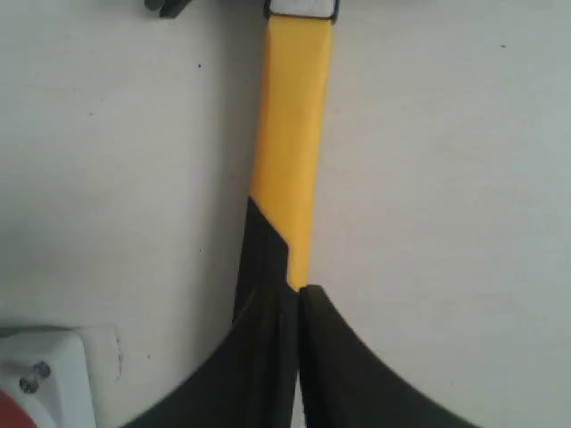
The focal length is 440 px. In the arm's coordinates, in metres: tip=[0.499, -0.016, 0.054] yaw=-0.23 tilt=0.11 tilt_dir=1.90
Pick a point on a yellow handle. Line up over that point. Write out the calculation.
Yellow handle: at (293, 134)
Where the gripper would land: (293, 250)
Error right in the picture ≈ -0.001 m
Error up in the picture ≈ 0.044 m
Picture right, in the arm's axes = (cos(yaw), sin(yaw)) = (cos(-0.23), sin(-0.23)) = (0.974, -0.228)
Picture up, in the arm's axes = (-sin(yaw), cos(yaw)) = (0.228, 0.974)
Move = error right × picture right + error up × picture up = -0.001 × (0.974, -0.228) + 0.044 × (0.228, 0.974) = (0.009, 0.043) m
Goal = tip + move = (0.499, -0.016) + (0.009, 0.043) = (0.508, 0.027) m
Length of the move = √(0.009² + 0.043²) = 0.044 m
Lined up before the move (within 0.02 m)? 0.044 ≥ 0.02, so no
